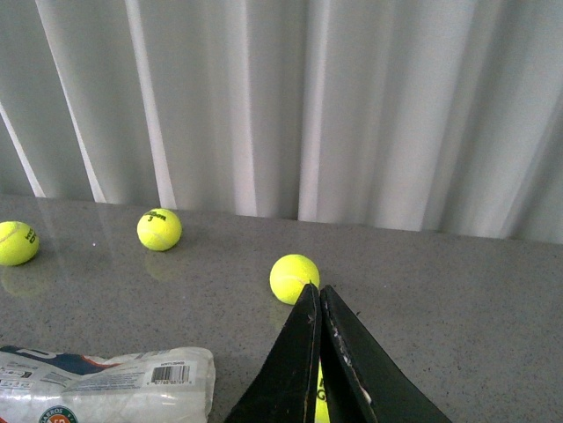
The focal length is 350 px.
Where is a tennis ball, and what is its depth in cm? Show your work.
Location: (159, 228)
Edge pixels: (137, 230), (181, 230)
Apparent size = 181 - 137 = 44 px
Real size: about 6.8 cm
Depth = focal length * real size / apparent size = 350 * 6.8 / 44 = 54.1 cm
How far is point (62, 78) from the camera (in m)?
0.565
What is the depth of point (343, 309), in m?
0.088
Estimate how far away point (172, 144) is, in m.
0.633
